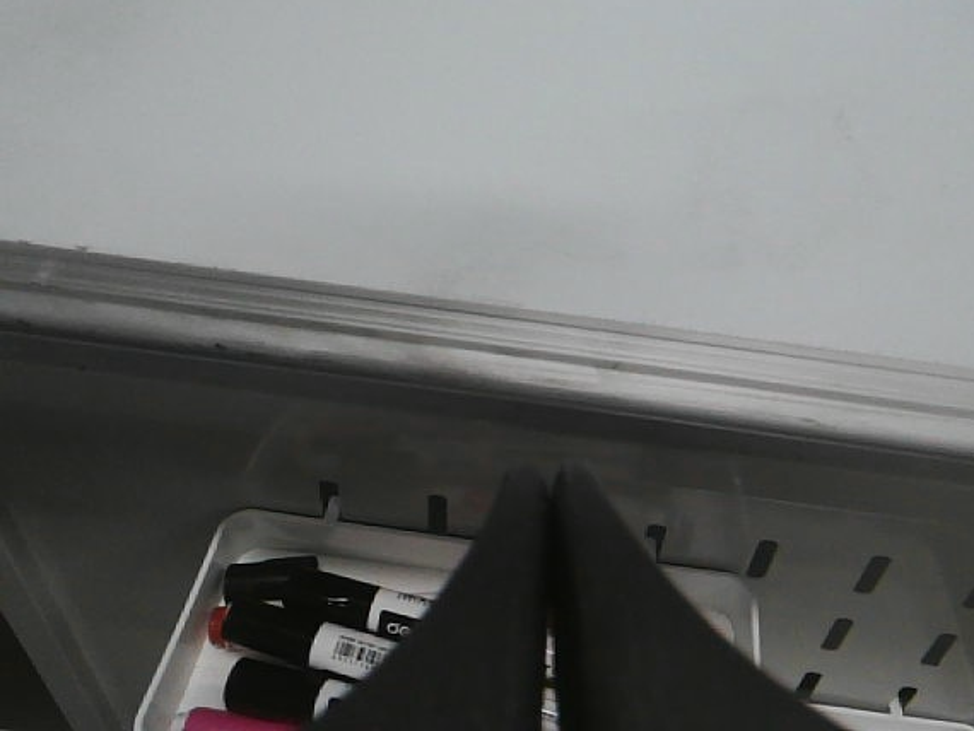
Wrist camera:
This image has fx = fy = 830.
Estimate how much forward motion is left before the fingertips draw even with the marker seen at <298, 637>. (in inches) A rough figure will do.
5 in.
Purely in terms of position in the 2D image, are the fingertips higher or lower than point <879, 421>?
Lower.
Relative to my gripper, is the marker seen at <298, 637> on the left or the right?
Left.
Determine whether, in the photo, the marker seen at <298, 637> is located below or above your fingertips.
Below.
